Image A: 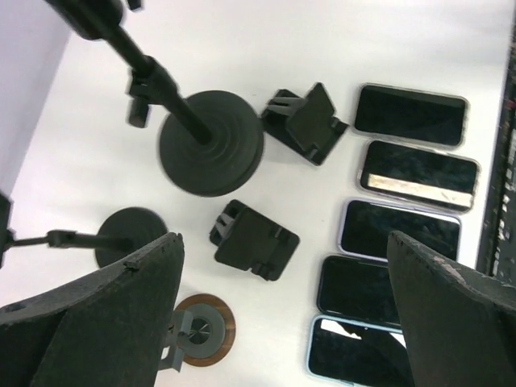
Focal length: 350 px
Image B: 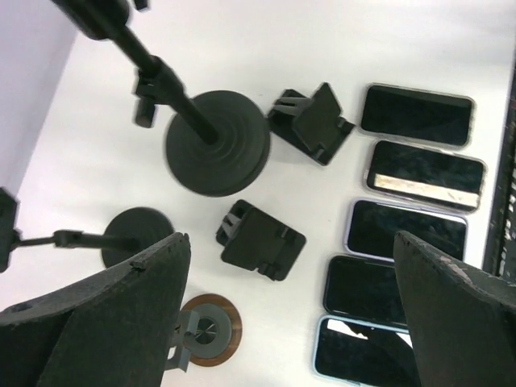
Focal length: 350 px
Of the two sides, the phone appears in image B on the right.
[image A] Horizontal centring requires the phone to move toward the left.
